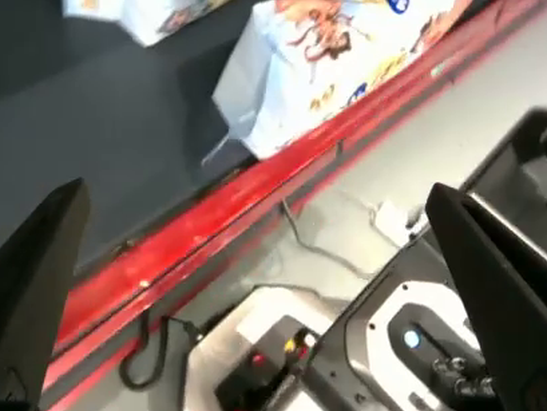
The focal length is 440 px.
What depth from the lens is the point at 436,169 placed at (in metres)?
1.520

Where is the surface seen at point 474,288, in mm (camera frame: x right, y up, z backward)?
(46, -20, -108)

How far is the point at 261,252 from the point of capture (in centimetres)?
128.1

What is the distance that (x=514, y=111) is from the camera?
1.700m

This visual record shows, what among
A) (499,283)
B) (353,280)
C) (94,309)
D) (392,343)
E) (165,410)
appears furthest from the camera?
(353,280)

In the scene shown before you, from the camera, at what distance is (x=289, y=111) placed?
11.53 inches

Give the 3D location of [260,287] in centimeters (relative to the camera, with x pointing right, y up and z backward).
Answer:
(-3.5, -19.8, -106.4)

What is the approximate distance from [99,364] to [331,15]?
945 mm

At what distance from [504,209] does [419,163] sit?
101.9 centimetres

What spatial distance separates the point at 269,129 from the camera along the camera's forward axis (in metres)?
0.317

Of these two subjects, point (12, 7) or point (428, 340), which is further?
point (428, 340)

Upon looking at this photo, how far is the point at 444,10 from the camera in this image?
1.185 feet

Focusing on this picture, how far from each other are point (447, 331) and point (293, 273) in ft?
2.807

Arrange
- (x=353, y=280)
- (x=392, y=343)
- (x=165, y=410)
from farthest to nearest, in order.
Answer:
(x=353, y=280), (x=165, y=410), (x=392, y=343)

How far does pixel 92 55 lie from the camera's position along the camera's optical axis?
0.340m

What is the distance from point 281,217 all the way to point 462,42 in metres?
0.837

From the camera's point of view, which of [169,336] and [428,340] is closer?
[428,340]

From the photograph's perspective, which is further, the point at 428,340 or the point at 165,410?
the point at 165,410

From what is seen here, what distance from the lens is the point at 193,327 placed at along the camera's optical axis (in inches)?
40.68

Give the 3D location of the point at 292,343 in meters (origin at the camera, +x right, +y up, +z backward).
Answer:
(0.041, -0.324, -1.035)

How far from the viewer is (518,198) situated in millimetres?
531

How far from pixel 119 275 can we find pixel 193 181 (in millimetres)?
89

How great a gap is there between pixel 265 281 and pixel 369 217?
0.428m
